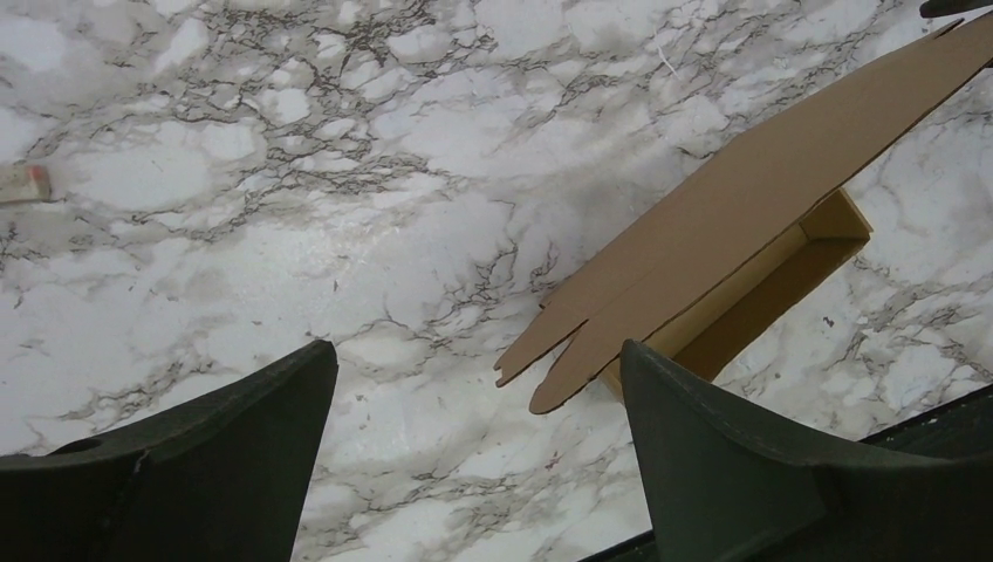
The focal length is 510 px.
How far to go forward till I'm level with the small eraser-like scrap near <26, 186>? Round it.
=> Looks like 16 centimeters.
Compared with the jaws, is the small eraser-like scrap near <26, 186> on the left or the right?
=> Left, judging by the image.
